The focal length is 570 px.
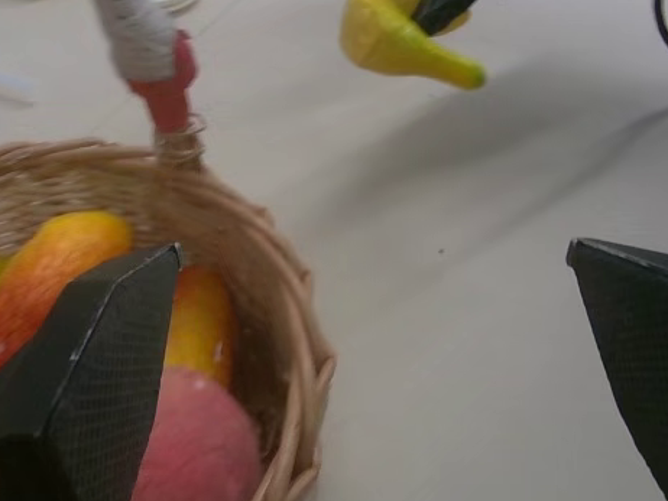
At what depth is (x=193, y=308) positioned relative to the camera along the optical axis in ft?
0.738

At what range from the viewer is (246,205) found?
21.5 centimetres

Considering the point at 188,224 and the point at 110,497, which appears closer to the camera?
the point at 110,497

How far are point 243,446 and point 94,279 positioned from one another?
9.8 centimetres

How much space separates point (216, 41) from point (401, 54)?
0.236m

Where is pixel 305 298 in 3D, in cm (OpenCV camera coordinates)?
(-1.0, 1.6, 19.2)

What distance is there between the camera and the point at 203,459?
0.492 ft

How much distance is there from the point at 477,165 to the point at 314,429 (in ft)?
0.846

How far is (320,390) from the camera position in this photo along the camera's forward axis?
0.579 feet

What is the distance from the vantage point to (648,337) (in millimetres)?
82

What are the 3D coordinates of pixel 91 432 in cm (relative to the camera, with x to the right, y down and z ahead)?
(-2.7, 2.1, 6.4)

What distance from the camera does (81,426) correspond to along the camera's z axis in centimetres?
6.2

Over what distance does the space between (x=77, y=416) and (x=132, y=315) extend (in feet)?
0.063

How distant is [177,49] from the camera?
172 mm

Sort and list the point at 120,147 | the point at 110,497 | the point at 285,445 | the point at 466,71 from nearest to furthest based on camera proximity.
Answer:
the point at 110,497, the point at 285,445, the point at 120,147, the point at 466,71

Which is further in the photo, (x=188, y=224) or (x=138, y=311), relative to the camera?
(x=188, y=224)

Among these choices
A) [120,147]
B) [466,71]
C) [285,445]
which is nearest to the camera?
[285,445]

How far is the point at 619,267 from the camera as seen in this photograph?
90 mm

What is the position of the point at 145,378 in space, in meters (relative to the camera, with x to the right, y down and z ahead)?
(-0.028, 0.019, 0.083)

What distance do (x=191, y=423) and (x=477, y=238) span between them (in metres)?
0.228

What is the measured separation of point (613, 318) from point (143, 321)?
73mm

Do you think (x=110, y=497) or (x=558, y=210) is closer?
(x=110, y=497)

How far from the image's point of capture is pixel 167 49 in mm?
169
